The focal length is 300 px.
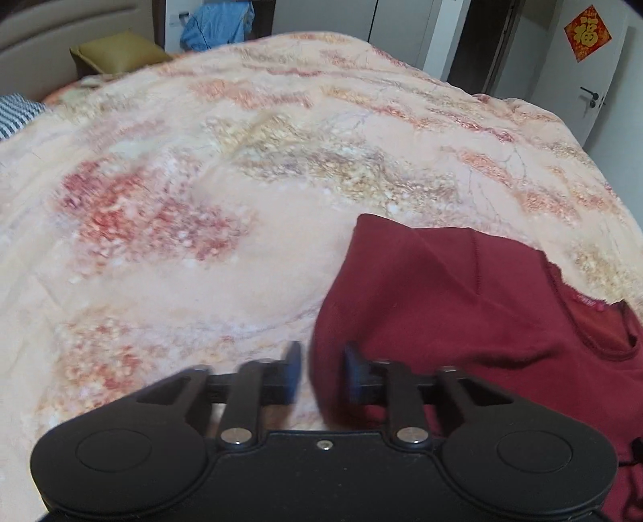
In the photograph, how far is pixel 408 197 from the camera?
12.20 inches

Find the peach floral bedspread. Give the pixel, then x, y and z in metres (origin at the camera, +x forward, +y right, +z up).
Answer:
[240,200], at (0.251, -0.074, 0.066)

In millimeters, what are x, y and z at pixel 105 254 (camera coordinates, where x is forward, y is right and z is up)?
(186, -170, 16)

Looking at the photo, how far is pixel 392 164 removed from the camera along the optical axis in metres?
0.355

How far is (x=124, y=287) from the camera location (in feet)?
0.558

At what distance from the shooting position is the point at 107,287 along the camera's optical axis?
16.7 cm

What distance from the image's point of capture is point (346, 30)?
1.820 metres

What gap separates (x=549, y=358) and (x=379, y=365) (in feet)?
0.564

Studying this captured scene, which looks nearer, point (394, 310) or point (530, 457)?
point (530, 457)

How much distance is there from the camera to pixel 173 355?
15.0 centimetres

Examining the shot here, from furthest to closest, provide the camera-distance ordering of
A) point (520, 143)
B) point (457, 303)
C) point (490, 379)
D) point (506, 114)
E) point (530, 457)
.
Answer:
point (506, 114) → point (520, 143) → point (457, 303) → point (490, 379) → point (530, 457)

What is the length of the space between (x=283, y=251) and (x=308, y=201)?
6.6cm

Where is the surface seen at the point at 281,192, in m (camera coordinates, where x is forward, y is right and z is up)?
(0.266, -0.040, 0.076)

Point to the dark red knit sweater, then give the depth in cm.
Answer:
[461,304], 19.7 cm

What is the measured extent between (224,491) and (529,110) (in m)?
1.467

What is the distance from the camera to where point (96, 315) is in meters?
0.151

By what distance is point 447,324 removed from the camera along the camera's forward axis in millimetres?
184

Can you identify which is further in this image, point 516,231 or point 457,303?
point 516,231

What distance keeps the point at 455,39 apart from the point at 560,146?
1816mm
